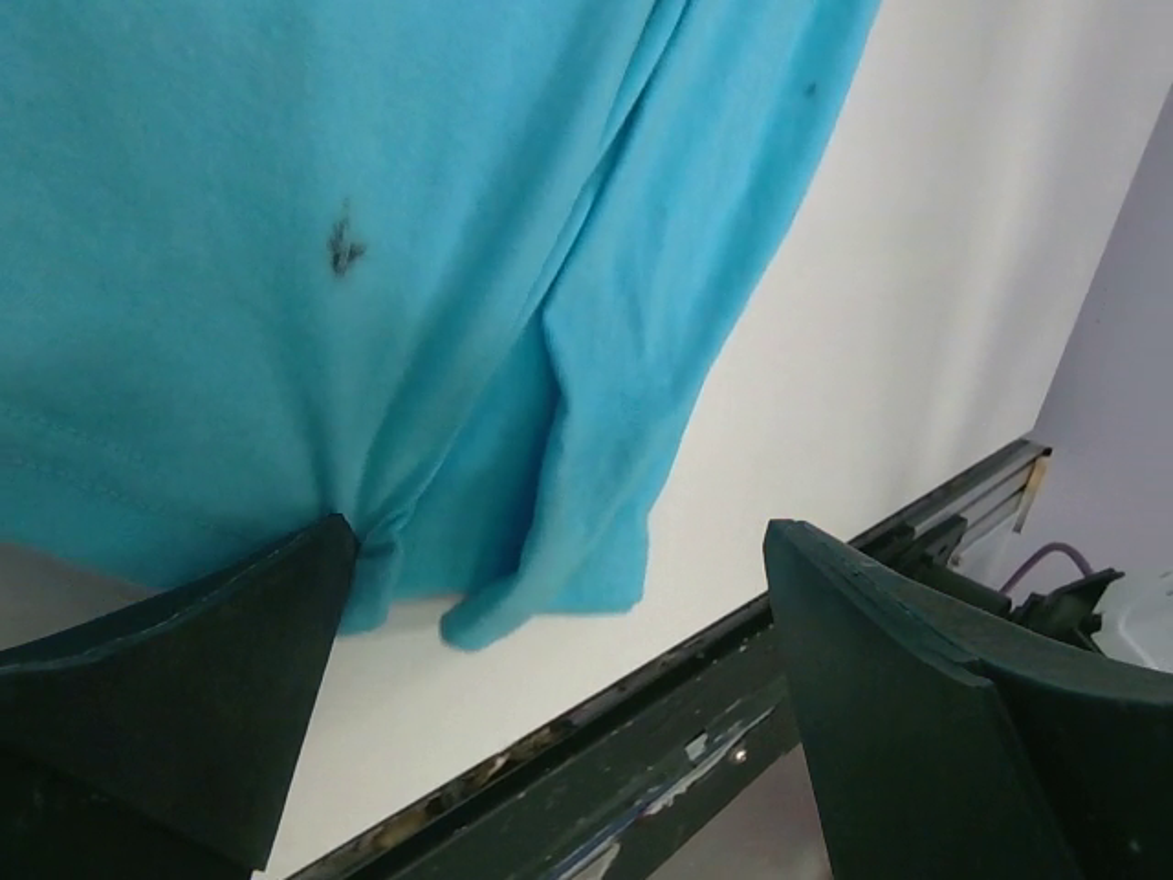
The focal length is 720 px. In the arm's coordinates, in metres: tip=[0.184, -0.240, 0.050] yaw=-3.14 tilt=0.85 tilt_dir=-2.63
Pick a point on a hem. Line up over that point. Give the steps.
Hem: at (497, 607)
Going straight down, the gripper lands at: (462, 479)
Gap right in the picture: about 0.004 m
Gap up in the picture: about -0.039 m
Picture right, in the arm's axes = (cos(yaw), sin(yaw)) = (cos(-3.14), sin(-3.14)) = (-1.000, -0.002)
Picture up, in the arm's axes = (-sin(yaw), cos(yaw)) = (0.002, -1.000)
Move = gap right * picture right + gap up * picture up = 0.004 * (-1.000, -0.002) + (-0.039) * (0.002, -1.000) = (-0.004, 0.039) m
Goal = tip + move = (0.184, -0.240) + (-0.004, 0.039) = (0.180, -0.201) m
Distance to move = sqrt((-0.004)^2 + 0.039^2) = 0.039 m
Lined up before the move (within 0.02 m)? 0.039 >= 0.02, so no
